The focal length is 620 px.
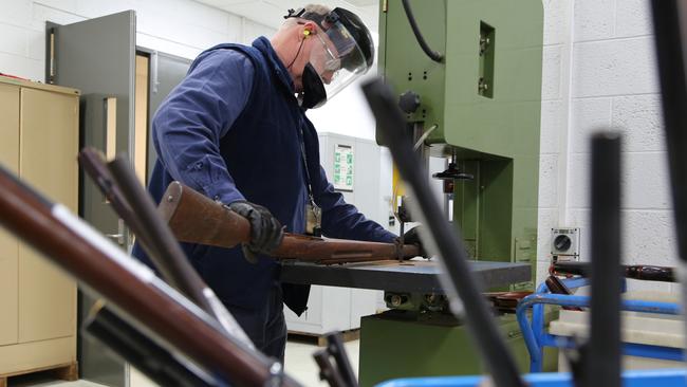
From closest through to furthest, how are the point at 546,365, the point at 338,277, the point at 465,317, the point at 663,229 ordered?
the point at 465,317
the point at 338,277
the point at 546,365
the point at 663,229

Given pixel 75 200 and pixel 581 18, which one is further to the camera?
pixel 75 200

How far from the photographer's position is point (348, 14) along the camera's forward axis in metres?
1.72

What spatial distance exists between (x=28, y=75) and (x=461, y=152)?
119 inches

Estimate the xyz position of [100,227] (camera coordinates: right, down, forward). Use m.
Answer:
(-1.39, 0.20, 3.55)

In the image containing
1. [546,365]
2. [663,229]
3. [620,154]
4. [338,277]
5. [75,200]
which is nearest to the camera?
[620,154]

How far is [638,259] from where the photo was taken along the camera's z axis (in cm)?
223

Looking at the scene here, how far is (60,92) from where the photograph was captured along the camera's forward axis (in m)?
3.53

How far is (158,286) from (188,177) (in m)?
1.02

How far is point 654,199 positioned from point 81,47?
123 inches

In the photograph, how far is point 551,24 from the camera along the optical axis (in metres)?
2.40

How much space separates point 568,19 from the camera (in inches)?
93.0

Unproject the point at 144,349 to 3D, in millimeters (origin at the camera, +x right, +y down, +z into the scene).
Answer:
(-99, 77, 307)

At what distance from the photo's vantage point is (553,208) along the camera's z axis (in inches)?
93.6

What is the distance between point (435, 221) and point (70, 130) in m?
3.72

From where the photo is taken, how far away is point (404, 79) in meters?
1.61

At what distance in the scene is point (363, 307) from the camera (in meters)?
4.94

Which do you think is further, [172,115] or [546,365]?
[546,365]

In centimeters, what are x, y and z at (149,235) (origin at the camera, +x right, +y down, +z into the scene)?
(-12, 2, 37)

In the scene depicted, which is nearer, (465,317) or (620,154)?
(620,154)

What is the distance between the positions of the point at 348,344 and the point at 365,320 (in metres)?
3.24

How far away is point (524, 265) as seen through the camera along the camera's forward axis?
4.87 ft

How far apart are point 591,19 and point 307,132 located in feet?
4.11
